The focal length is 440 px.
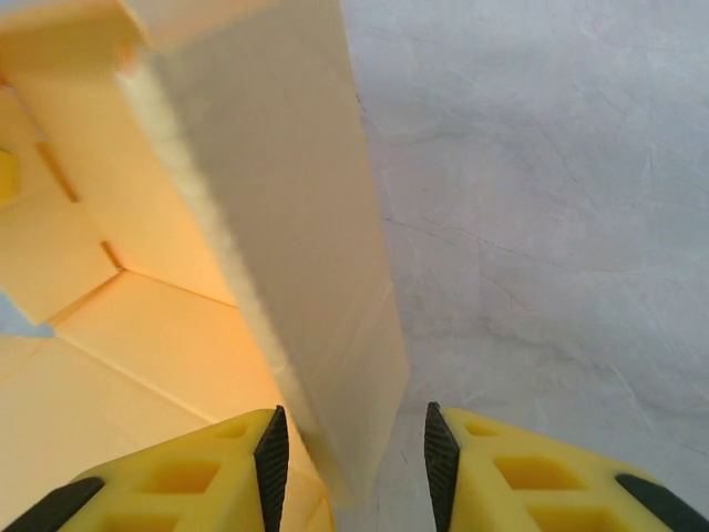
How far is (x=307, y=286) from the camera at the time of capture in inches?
3.20

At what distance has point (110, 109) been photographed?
5.36 inches

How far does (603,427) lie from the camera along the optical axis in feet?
0.54

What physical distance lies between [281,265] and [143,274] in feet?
0.49

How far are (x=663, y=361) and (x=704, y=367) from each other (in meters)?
0.01

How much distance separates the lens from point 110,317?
0.602 feet

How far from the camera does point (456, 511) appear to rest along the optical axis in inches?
2.73

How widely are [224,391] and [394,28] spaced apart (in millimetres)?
249

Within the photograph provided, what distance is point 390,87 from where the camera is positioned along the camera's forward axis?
261 mm

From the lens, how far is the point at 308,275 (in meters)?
0.08

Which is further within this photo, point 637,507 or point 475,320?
point 475,320

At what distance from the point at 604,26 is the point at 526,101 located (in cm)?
7.1

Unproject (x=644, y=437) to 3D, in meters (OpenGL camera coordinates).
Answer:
(0.110, -0.063, -0.161)

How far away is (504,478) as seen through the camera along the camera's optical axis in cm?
6.9

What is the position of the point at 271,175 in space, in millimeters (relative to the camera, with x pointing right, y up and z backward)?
(-12, 14, -68)

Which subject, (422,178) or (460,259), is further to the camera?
(422,178)

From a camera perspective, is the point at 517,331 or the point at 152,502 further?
the point at 517,331

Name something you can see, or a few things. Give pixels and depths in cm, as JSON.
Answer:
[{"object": "paper box", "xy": [277, 200], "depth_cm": 7.0}]
